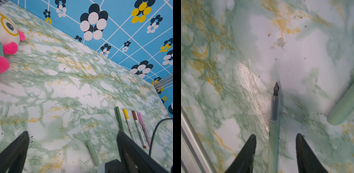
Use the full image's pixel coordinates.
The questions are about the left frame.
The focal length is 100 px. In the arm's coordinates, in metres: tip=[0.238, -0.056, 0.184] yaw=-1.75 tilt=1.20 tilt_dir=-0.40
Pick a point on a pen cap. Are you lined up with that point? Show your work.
Pen cap: at (93, 153)
Spot straight below the gripper: (33, 152)
Offset right in the image ≈ 0.154 m
Offset up in the image ≈ 0.001 m
Image right, in the arm's axes = (cos(yaw), sin(yaw)) = (cos(-1.75), sin(-1.75)) = (-0.178, -0.984)
Image up, in the arm's axes = (-sin(yaw), cos(yaw)) = (0.984, -0.178)
Move = offset right · image right + offset up · image up = 0.154 · (-0.178, -0.984) + 0.001 · (0.984, -0.178) = (-0.026, -0.152) m
New position = tip + move = (0.238, -0.056) + (-0.026, -0.152) = (0.212, -0.208) m
Distance to move = √((-0.026)² + (-0.152)²) = 0.154 m
Lined up (within 0.02 m)? 0.154 ≥ 0.02, so no
